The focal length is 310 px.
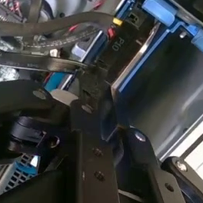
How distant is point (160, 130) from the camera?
0.664 ft

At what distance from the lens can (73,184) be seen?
0.079 meters

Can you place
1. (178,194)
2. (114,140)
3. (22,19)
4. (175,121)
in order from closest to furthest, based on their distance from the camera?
(178,194) → (114,140) → (175,121) → (22,19)

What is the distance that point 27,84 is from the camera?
0.363ft

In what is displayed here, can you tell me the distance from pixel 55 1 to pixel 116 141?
0.212 metres

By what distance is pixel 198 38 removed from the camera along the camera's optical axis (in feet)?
0.491

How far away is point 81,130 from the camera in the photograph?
0.101 metres

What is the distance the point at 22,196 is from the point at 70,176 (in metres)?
0.015

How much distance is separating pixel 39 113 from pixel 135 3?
3.18 inches

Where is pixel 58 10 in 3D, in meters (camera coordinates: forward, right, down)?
(0.294, -0.041, -0.088)

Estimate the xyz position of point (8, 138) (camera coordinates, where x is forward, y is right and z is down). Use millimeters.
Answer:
(105, -33, 13)

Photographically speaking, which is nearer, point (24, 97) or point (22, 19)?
point (24, 97)

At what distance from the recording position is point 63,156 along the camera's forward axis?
0.095 meters

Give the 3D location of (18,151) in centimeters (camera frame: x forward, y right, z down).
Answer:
(10.9, -3.0, 1.8)

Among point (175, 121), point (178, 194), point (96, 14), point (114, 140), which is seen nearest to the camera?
point (178, 194)

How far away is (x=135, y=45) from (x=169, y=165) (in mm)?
66

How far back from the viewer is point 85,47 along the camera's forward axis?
208 millimetres

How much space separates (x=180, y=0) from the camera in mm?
147

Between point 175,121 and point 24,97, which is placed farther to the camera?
point 175,121

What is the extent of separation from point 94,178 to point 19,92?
42 millimetres

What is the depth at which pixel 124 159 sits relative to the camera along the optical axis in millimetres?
109

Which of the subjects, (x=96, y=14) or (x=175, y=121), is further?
(x=175, y=121)
